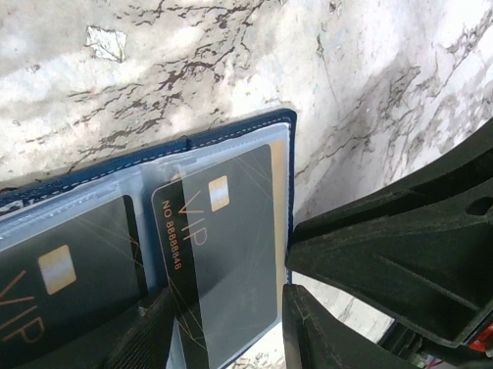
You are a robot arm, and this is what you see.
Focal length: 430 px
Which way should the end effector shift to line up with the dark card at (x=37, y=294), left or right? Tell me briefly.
That's left.
